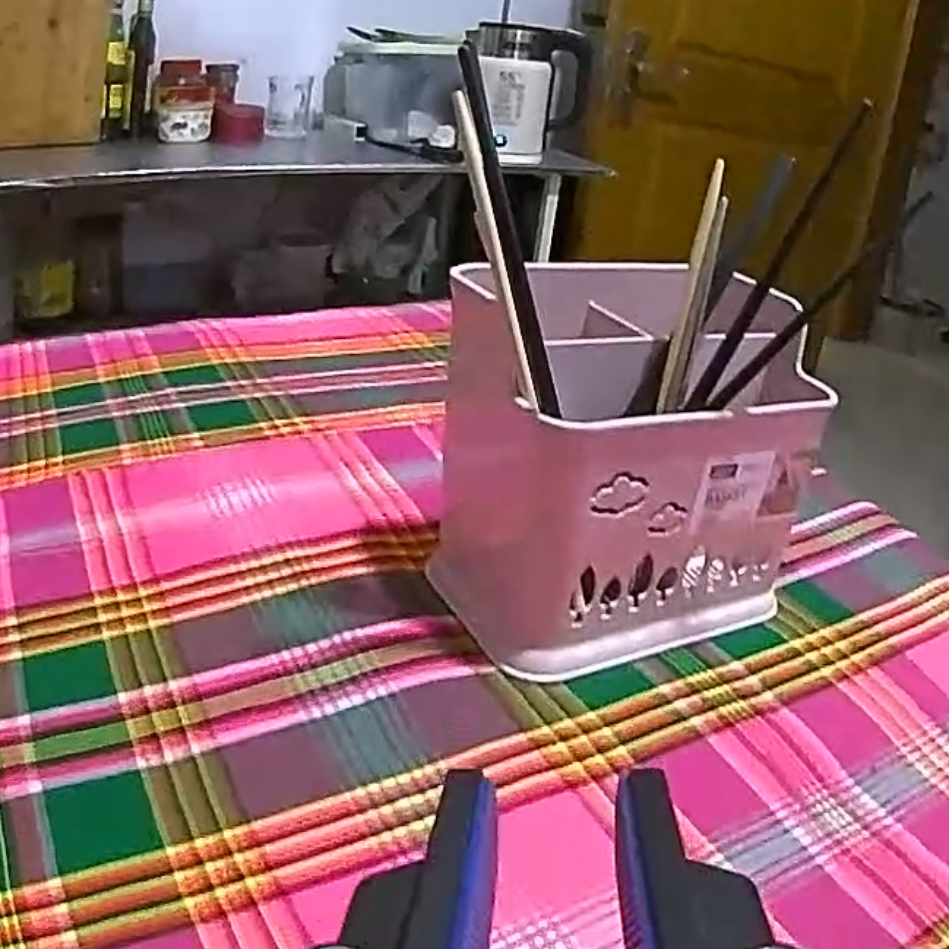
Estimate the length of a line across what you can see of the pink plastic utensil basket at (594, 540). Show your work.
True size ~ 15.3 cm
Edge pixels: (445, 459), (802, 487)
Size in pixels = sqrt((802 - 445)**2 + (487 - 459)**2) = 358 px
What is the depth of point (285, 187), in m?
1.53
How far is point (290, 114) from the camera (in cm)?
144.2
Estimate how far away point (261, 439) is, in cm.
48.6
